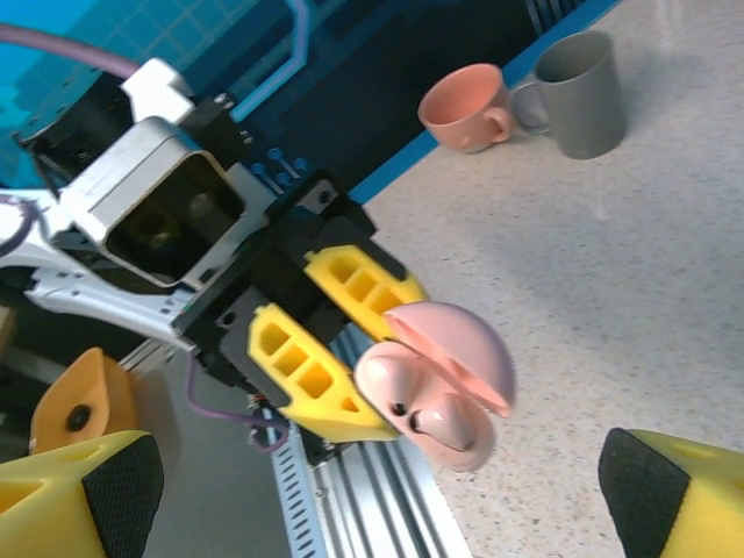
Is the pale pink round charging case near (427, 378) off the gripper's direction of travel by a distance greater than 0.04 metres?
nope
Is the gap between the gripper fingertips and the small pale earbud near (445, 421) larger than 0.095 metres, measured in a straight line?
nope
Is a 0.09 metres forward movement of the gripper going to undershoot the pale pink round charging case near (427, 378) with the fingertips?
nope
